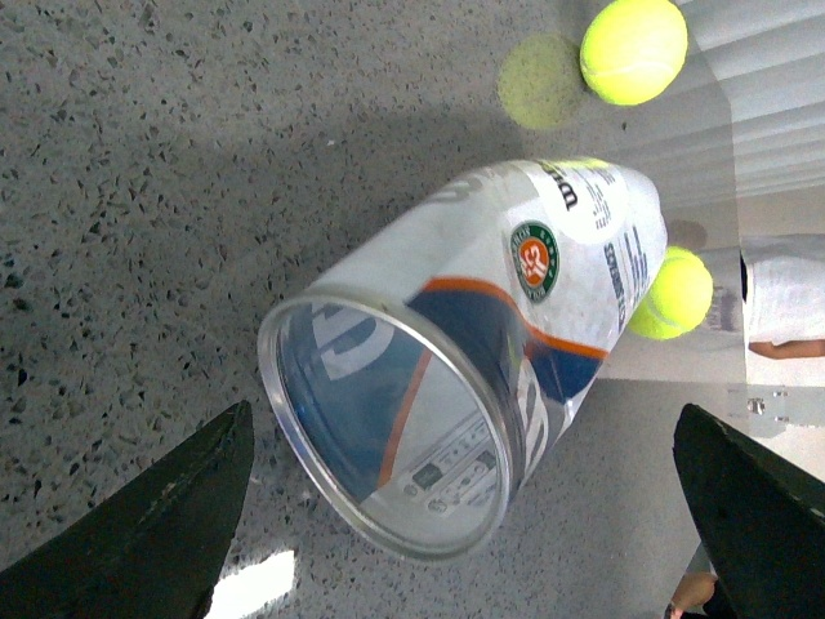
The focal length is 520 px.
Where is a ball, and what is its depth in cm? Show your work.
Location: (634, 45)
Edges: (580, 52), (686, 52)
Apparent size = 686 - 580 = 106 px
Real size ≈ 6.6 cm
Depth = focal length × real size / apparent size = 520 × 6.6 / 106 = 32.4 cm
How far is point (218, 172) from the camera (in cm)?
13.9
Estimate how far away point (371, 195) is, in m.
0.19
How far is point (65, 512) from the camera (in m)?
0.11
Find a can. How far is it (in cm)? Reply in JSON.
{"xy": [557, 257], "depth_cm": 16.1}
